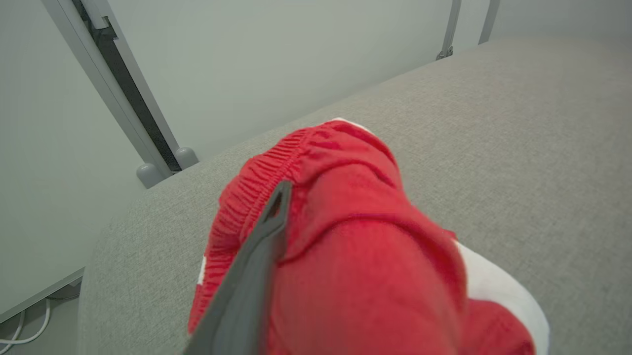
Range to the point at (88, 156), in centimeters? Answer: Approx. 41.9cm
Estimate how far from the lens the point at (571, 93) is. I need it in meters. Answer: Approx. 0.300m
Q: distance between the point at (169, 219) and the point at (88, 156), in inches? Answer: Approx. 13.2in
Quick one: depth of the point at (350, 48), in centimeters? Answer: Approx. 67.3cm
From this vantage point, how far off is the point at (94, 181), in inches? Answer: Approx. 17.5in
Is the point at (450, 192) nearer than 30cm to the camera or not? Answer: Yes
